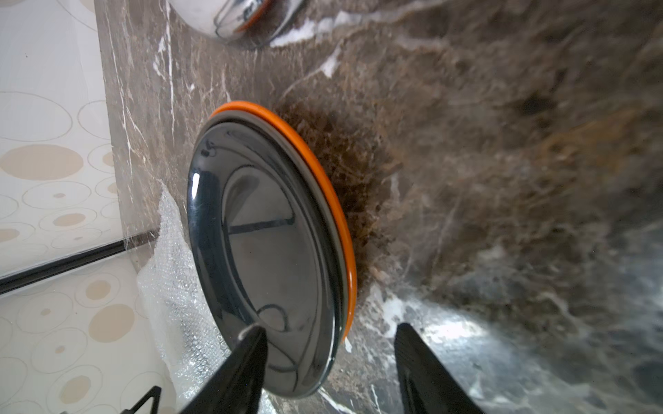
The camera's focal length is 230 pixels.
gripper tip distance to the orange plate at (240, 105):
0.109 metres
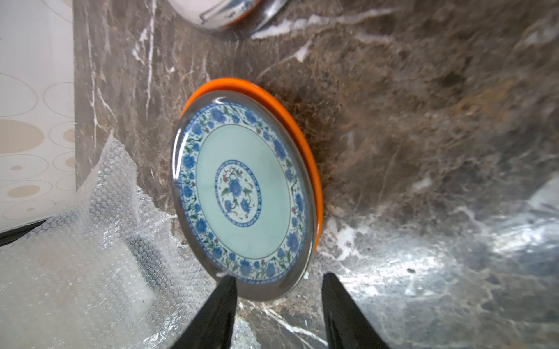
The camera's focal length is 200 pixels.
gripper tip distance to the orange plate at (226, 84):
0.115 metres
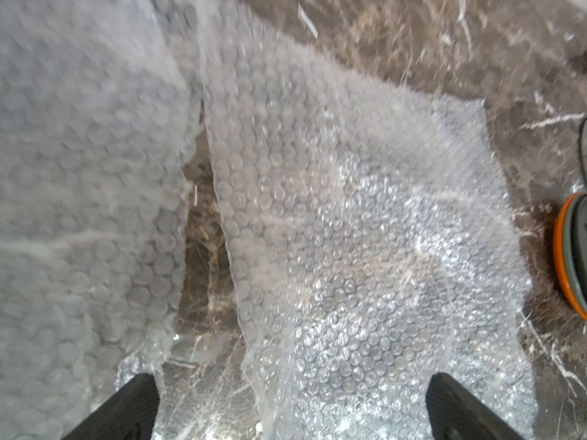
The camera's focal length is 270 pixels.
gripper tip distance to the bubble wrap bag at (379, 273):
0.150 metres
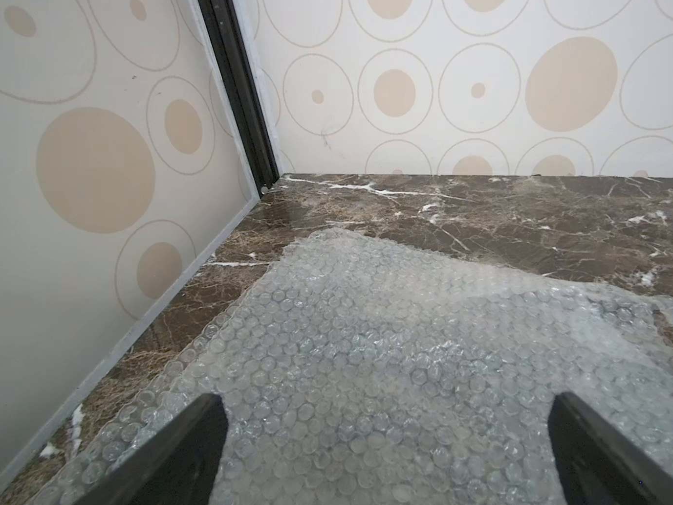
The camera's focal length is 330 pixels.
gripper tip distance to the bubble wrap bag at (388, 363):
0.133 metres
